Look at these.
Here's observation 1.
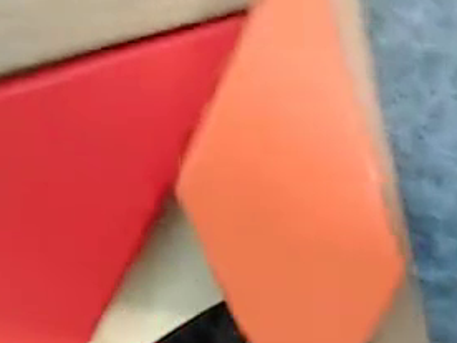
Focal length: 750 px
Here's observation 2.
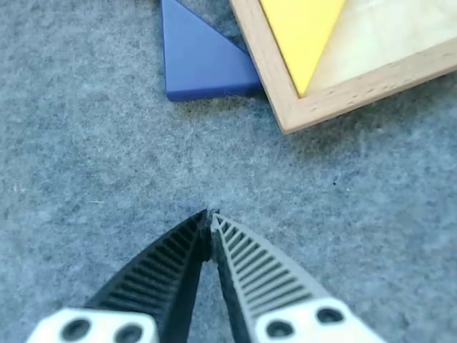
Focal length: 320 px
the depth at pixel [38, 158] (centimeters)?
~15.2cm
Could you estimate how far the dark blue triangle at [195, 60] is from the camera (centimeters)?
~13.0cm
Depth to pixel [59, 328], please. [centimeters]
~7.1cm
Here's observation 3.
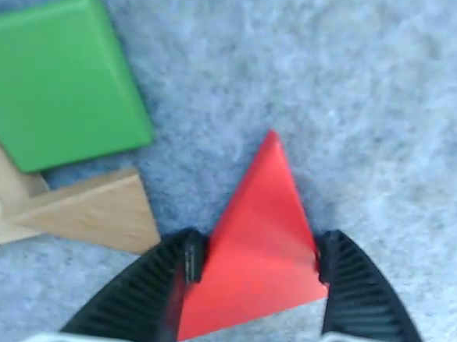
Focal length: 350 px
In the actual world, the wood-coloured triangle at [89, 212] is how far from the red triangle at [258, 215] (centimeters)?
~5.1cm
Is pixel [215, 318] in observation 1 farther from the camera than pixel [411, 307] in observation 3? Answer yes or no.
no
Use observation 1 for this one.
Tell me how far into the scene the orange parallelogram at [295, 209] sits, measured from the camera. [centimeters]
~10.5cm
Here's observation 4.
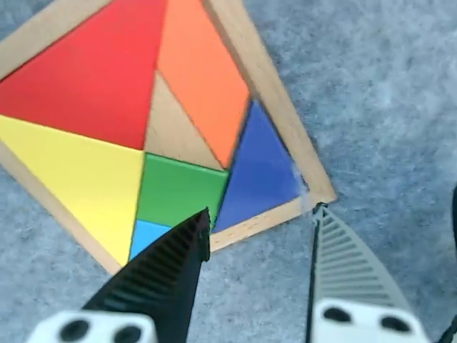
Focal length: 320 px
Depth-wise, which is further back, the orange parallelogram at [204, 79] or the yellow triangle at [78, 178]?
the yellow triangle
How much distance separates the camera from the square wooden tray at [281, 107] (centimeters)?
~12.5cm
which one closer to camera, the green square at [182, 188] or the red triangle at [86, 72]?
the red triangle
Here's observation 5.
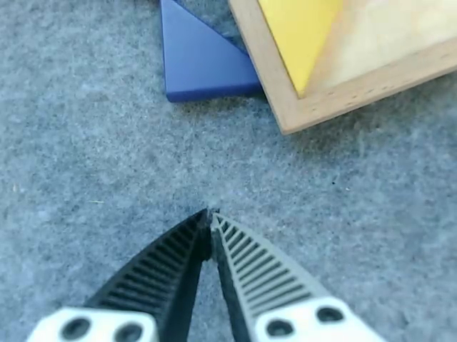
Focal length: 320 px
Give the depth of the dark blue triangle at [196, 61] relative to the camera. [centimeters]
~13.0cm
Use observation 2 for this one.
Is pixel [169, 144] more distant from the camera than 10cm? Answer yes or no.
yes
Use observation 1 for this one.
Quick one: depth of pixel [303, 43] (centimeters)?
~9.7cm
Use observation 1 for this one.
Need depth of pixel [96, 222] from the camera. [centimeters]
~11.4cm
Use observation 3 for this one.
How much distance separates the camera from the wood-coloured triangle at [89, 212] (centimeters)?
~10.3cm
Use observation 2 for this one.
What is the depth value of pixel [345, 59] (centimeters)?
~11.9cm
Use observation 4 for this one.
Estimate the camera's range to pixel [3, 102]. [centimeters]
~12.6cm
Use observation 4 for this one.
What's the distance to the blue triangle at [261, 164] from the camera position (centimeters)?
~13.5cm
